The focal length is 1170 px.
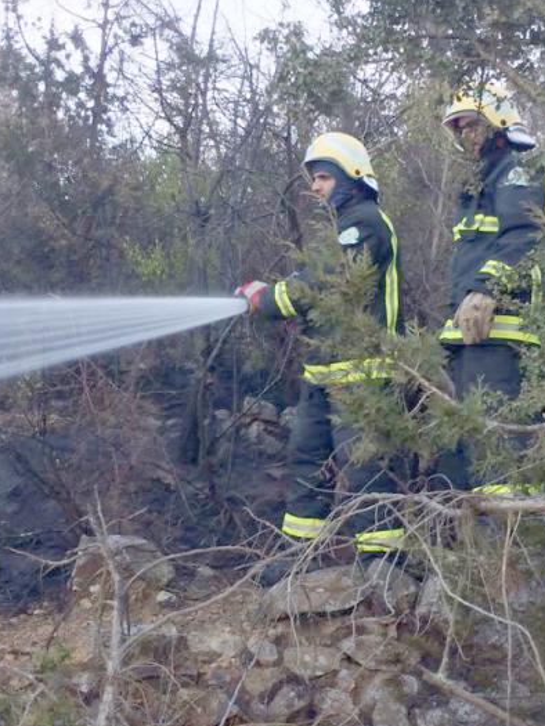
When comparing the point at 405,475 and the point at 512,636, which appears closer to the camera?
the point at 512,636

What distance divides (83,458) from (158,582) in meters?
0.88

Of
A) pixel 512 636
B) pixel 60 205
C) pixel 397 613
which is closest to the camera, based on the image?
pixel 512 636

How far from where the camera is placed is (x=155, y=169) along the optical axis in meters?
6.22

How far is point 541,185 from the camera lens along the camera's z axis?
4616 mm

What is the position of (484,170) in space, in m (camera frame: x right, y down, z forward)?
(0.92, -0.83, 5.06)

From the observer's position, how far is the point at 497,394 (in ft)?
12.0

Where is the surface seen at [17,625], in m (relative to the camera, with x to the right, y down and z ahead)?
(-1.10, 1.13, 5.07)

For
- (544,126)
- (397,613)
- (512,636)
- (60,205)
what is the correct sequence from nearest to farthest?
(512,636), (397,613), (544,126), (60,205)

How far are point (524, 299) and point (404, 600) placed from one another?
1319 mm

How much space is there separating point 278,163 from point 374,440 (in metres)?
3.10

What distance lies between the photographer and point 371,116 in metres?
6.06

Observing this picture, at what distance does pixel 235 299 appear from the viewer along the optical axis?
18.2 feet

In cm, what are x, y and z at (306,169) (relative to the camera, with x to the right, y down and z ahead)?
(16, -91, 547)

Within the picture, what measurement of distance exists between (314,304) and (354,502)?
1.93 feet

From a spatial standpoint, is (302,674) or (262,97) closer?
(302,674)

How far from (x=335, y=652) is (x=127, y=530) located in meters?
1.71

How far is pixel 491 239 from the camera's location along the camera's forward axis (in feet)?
16.0

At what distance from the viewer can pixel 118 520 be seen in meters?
4.77

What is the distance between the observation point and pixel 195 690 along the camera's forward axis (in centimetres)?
404

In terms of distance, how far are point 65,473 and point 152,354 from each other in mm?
769

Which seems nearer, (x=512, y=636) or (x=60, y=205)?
(x=512, y=636)

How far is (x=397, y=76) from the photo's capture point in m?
5.58
